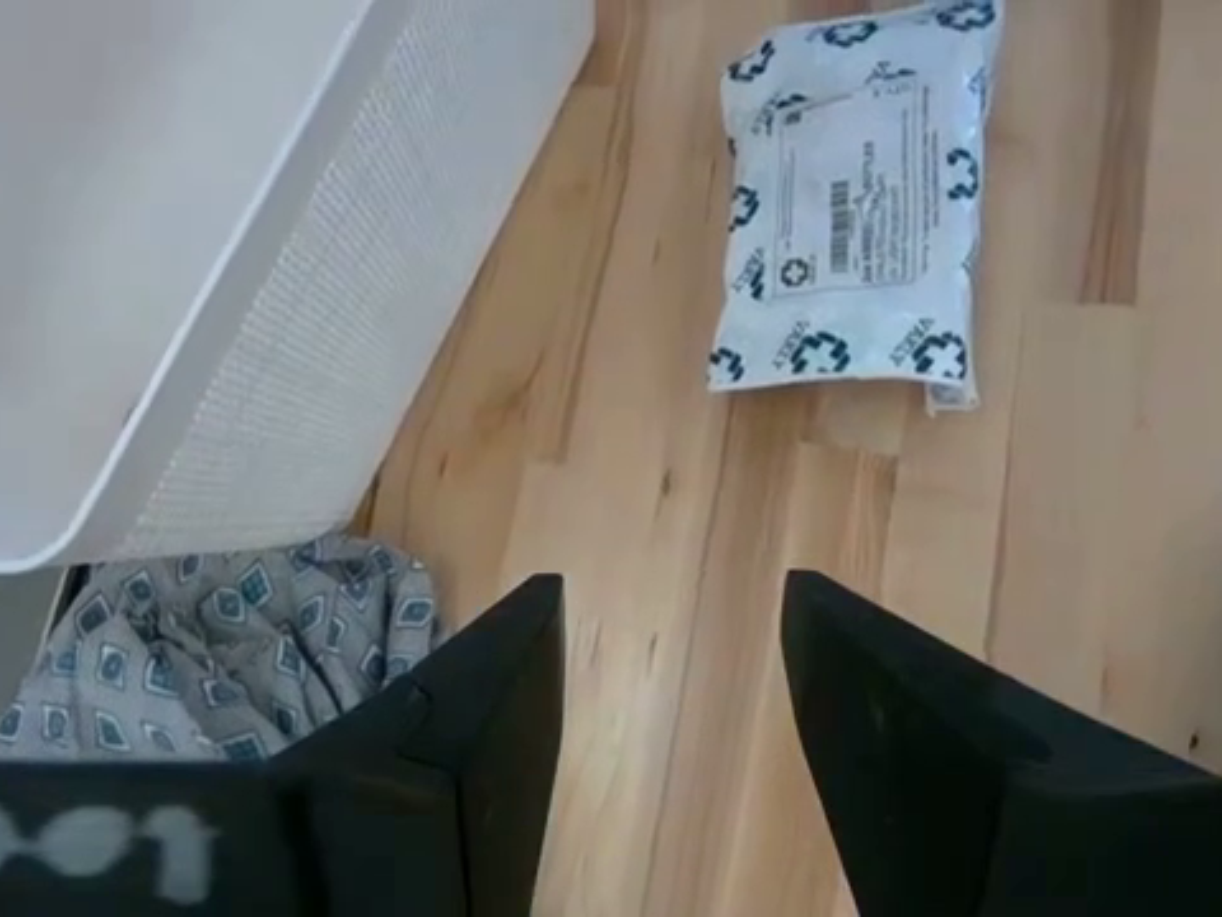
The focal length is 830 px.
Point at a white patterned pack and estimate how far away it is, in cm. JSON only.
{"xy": [854, 199], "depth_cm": 35.4}
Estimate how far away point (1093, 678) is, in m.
0.329
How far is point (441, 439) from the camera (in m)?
0.434
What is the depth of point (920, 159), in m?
0.345
